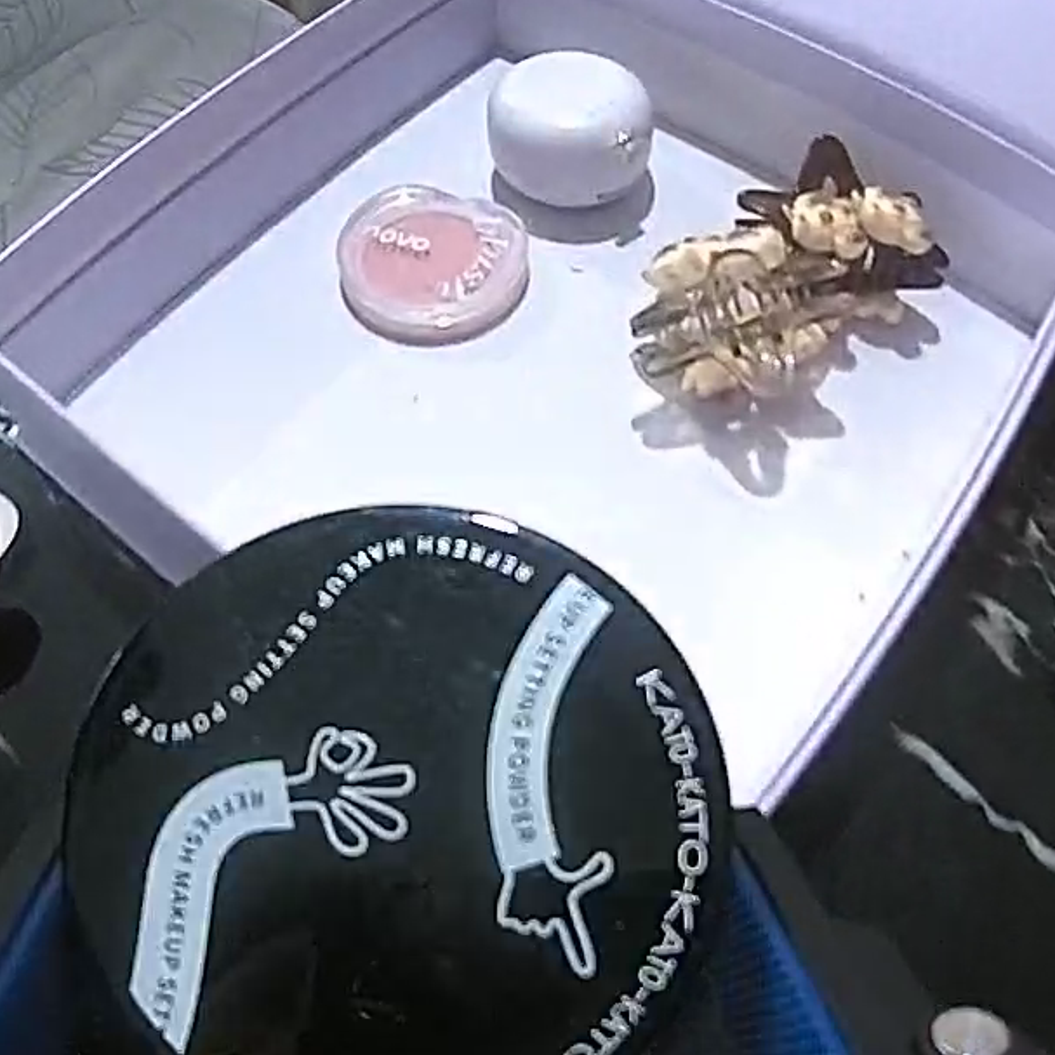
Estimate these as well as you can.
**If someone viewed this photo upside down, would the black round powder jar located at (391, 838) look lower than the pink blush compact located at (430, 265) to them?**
no

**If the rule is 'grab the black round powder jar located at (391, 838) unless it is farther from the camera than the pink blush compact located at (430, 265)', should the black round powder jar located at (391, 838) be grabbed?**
yes

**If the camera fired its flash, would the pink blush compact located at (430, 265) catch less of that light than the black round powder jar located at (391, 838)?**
yes

